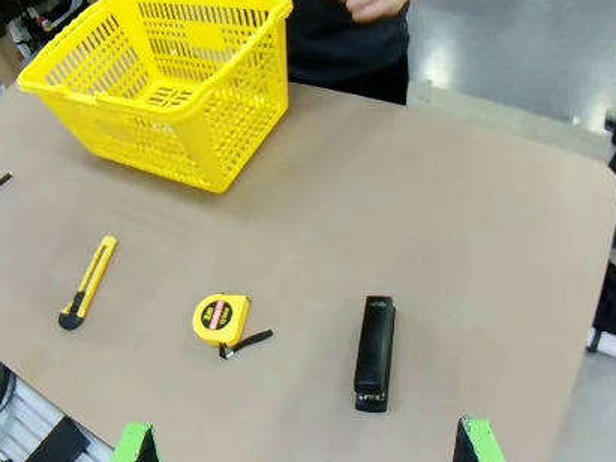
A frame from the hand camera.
How much distance lies between the surface at (144, 108) and the surface at (316, 27), point to point, in cm? Digits only.
=> 43.3
Tell me how far into the scene the surface at (561, 320) sits, measured from the camera. (Unit: cm) Digits only.
=> 55.0
Of the surface at (483, 284) and the surface at (3, 195), which sits deeper in the scene?
=> surface at (3, 195)
What distance separates the surface at (188, 383) from the camera, in cm? Digits only.
=> 58.6
Let me check the distance from the surface at (3, 195) to the surface at (483, 284). (Unit: cm) Digits only.
=> 78.2
Please tell me the depth of the surface at (316, 27) as seen from the camera. (Unit: cm) Digits only.
=> 90.3
Need depth of the surface at (144, 108) from the camera. (Unit: cm) Digits only.
=> 58.3
What distance separates the surface at (561, 320) from the surface at (257, 290), in cm? Digits only.
=> 35.2
